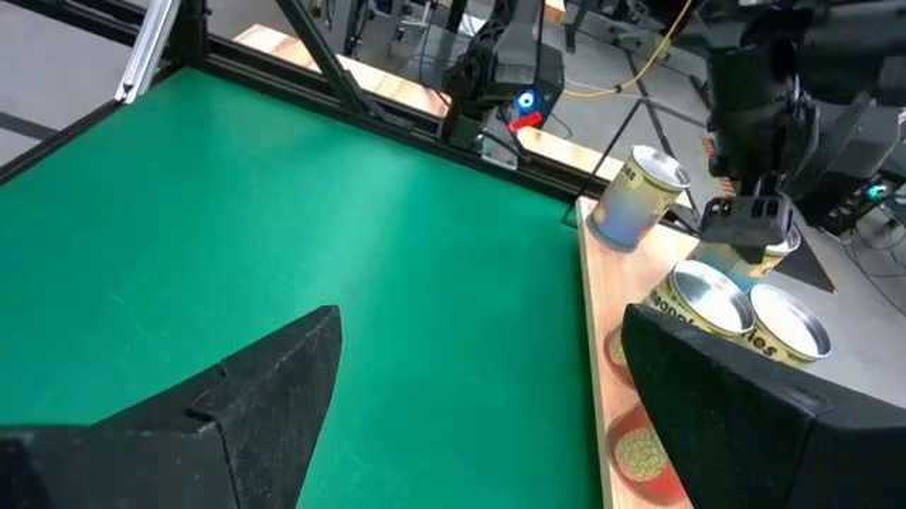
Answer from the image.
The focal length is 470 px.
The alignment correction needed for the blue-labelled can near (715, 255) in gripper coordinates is 20.4 cm right and 7.6 cm down.
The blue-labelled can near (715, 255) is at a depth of 37.3 cm.
